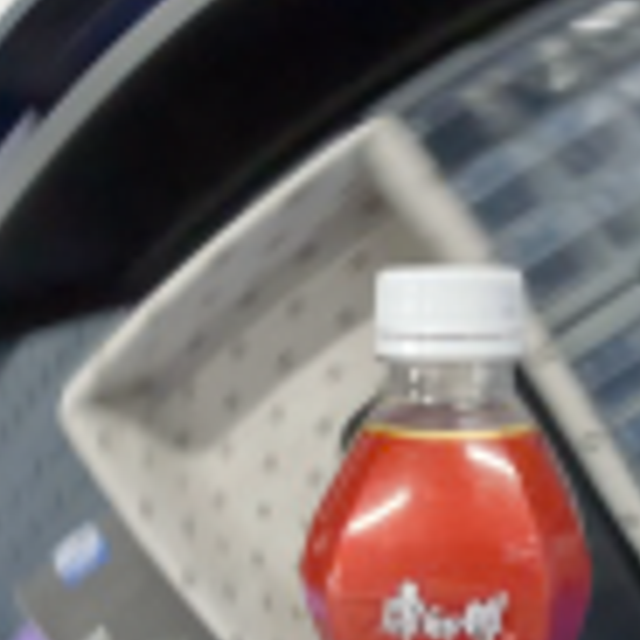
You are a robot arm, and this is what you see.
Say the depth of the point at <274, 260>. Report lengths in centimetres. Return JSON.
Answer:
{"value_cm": 35.6}
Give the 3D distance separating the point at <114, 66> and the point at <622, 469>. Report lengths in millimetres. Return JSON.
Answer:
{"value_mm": 323}
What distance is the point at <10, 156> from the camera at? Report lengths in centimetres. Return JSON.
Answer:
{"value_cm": 35.7}
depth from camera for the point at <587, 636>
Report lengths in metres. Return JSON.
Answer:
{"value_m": 0.277}
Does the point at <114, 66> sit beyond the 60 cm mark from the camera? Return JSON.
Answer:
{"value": false}
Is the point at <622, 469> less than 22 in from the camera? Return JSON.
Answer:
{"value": true}
